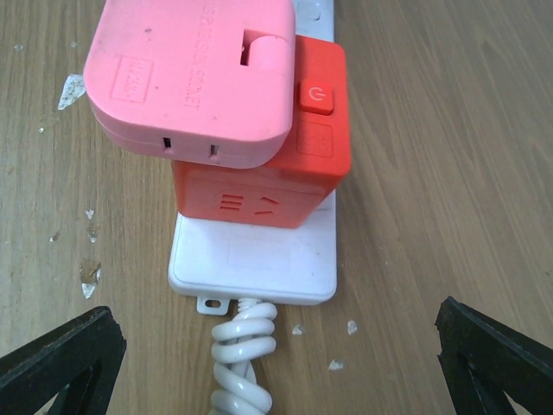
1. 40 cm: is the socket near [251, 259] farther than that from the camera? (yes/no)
No.
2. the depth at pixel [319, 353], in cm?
Looks like 17.9 cm.
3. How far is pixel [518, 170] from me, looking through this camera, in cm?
26.5 cm from the camera.
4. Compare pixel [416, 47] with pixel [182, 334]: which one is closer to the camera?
It's pixel [182, 334].
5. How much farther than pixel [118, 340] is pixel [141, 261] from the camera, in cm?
Pixel [141, 261] is 7.9 cm farther back.
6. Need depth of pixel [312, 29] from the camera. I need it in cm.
Estimated at 21.7 cm.
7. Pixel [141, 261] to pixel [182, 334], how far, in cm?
That's roughly 4.2 cm.
